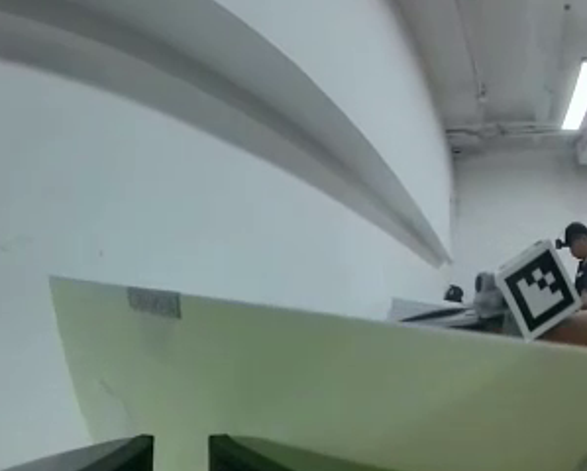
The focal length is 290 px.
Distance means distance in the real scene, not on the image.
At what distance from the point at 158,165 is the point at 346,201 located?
2.910ft

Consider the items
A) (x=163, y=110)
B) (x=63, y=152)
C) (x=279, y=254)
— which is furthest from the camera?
(x=279, y=254)

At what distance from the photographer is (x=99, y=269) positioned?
1.313 ft

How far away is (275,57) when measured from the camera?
24.23 inches

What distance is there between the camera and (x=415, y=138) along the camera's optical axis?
1.467 metres

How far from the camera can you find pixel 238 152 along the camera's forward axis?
28.05 inches

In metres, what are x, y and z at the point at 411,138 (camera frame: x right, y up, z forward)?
(0.538, 0.435, 1.411)

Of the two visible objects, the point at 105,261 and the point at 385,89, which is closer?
the point at 105,261

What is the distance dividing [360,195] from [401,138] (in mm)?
295

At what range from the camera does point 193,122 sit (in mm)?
596

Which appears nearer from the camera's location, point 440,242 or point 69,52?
point 69,52

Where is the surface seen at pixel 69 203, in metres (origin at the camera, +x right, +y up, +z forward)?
(-0.327, 0.065, 0.365)

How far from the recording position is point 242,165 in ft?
2.372

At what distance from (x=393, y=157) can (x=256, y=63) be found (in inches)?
29.87

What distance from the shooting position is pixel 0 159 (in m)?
0.278

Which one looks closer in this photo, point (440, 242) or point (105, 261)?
point (105, 261)

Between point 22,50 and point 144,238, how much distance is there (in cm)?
37.9

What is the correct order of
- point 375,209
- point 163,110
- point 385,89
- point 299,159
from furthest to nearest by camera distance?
point 375,209, point 385,89, point 299,159, point 163,110

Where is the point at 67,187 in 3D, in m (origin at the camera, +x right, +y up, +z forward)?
(-0.329, 0.090, 0.365)

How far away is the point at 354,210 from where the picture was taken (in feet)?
4.422

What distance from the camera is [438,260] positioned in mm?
4166

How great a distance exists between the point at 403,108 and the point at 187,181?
41.21 inches

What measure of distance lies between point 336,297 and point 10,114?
1145mm
